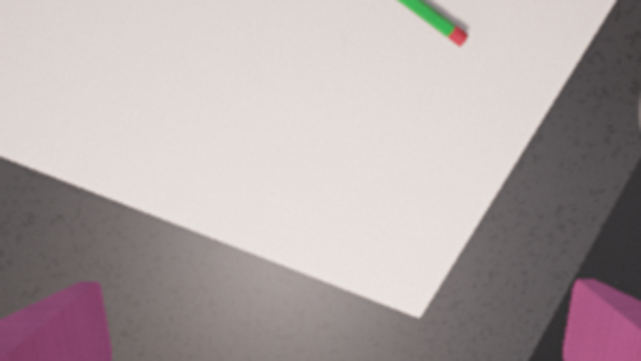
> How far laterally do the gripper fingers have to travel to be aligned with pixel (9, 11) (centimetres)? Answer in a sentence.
The TCP must translate sideways to align with pixel (9, 11), by 22.0 centimetres to the left.
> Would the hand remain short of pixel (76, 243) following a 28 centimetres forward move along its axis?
Yes
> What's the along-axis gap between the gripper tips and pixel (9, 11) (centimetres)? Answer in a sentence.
Moving straight along its axis, the tool tip reaches the level of pixel (9, 11) after 35.3 centimetres.
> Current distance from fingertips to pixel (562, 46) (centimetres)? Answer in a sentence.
Distance from the claw tips to pixel (562, 46) is estimated at 39.4 centimetres.
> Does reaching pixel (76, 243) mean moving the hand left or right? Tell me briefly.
To reach pixel (76, 243), the hand has to go left.
